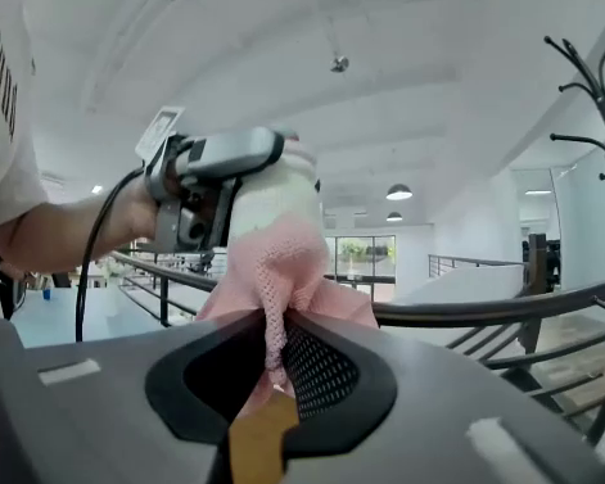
What is the depth value of the cloth at (276,268) (millimetres)? Format: JSON

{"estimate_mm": 110}

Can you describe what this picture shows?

A wide-angle view of a bright white room with dark railings, where a person's arm wearing a grey device is next to a pink and white knitted-looking item in front of the gripper.

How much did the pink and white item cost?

The photo can't show what it cost.

So is point (308,354) further from the camera than 210 mm, would you say? Format: JSON

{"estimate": false}

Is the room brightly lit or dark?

Brightly lit

distance from camera to point (350,297) (millimetres)? Format: JSON

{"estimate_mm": 131}

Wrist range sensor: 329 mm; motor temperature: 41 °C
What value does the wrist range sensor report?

329 mm

